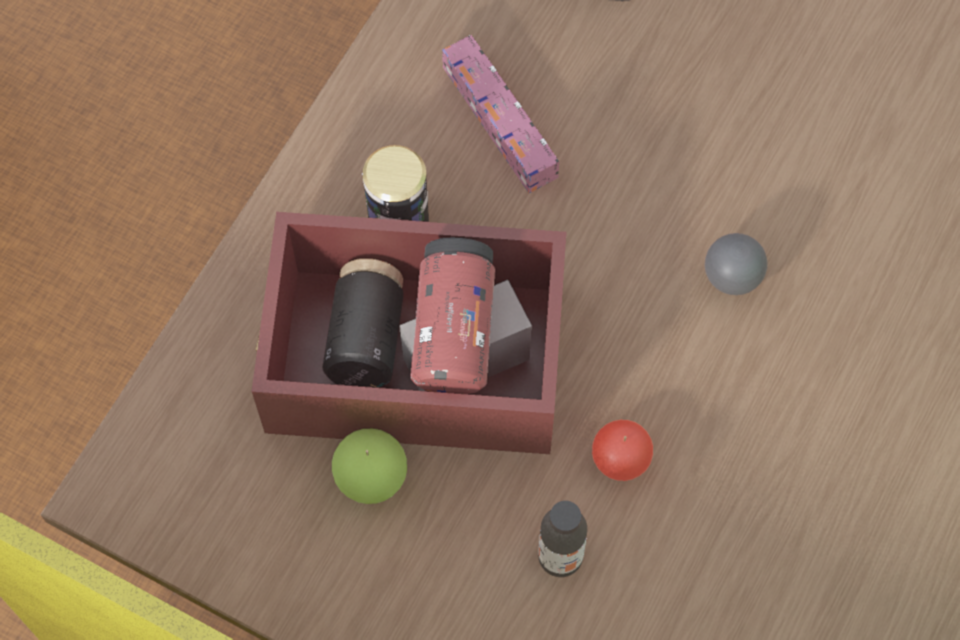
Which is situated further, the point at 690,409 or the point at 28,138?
the point at 28,138

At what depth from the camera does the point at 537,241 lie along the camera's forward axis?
6.312ft

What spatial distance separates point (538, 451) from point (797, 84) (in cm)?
53.6

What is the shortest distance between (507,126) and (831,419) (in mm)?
474

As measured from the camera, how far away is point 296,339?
2.008 metres

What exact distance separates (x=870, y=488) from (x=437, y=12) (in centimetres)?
73.6

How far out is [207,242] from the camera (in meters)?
3.072

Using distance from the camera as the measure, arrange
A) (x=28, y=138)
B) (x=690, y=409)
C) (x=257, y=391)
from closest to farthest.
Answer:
(x=257, y=391), (x=690, y=409), (x=28, y=138)

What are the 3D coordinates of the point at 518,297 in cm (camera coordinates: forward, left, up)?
(202.7, -4.2, 2.4)

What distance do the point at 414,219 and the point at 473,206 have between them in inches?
3.97

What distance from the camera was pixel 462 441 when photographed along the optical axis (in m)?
1.942

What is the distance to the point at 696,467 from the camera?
76.82 inches

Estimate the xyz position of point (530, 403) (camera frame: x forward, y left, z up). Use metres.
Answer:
(1.852, -0.050, -0.082)

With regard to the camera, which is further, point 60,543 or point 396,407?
point 60,543

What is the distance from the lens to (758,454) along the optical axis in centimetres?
195.7

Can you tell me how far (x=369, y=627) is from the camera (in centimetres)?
188.4

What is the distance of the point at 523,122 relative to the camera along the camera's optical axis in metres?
2.071

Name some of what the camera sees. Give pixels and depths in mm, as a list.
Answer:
- bottle (562, 539): 1807 mm
- ball (736, 264): 1975 mm
